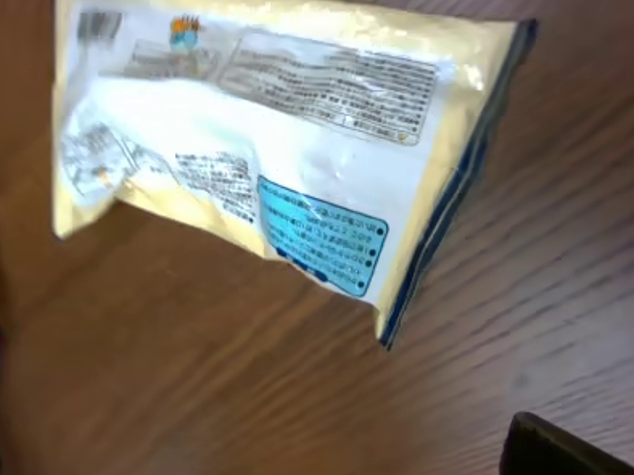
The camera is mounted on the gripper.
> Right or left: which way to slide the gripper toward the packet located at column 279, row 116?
right
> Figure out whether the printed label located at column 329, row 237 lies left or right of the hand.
right
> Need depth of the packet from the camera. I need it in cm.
about 21.5 cm
